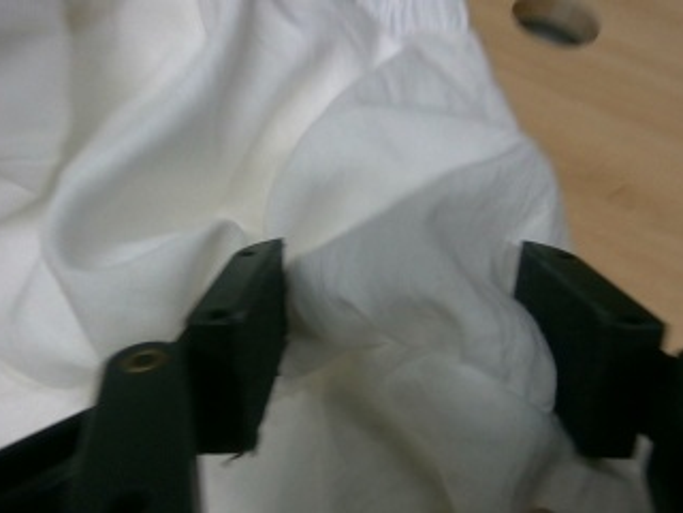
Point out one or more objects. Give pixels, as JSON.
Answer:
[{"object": "cloth", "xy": [413, 201]}]

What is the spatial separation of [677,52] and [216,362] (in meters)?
0.300

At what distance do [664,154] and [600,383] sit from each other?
19.2cm

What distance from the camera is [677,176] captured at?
20.6 centimetres

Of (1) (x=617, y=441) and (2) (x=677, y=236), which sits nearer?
(1) (x=617, y=441)

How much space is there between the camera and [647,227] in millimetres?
192

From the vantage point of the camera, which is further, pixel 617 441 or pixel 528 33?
pixel 528 33

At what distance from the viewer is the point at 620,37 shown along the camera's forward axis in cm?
25.2

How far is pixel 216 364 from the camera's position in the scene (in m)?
0.072

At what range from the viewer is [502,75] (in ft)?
0.761

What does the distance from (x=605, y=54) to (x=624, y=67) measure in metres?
0.012

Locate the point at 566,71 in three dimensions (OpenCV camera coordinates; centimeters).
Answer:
(11.7, -9.6, 23.6)

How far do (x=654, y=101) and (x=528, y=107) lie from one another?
0.224 feet

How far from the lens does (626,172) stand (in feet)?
0.675

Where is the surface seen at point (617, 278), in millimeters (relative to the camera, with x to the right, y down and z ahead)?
(109, 9, 179)

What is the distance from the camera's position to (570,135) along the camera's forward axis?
21.5 cm

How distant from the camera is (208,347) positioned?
71mm

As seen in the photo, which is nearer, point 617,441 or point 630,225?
point 617,441
